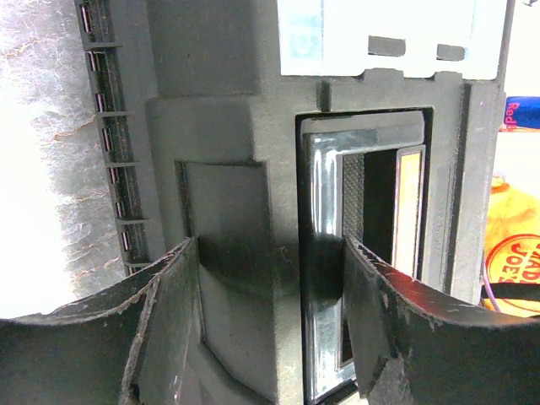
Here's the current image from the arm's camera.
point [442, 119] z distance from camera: 15.4 cm
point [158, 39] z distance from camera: 14.0 cm
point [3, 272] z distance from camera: 23.9 cm
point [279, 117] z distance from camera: 11.0 cm
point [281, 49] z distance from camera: 10.6 cm
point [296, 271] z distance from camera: 12.3 cm
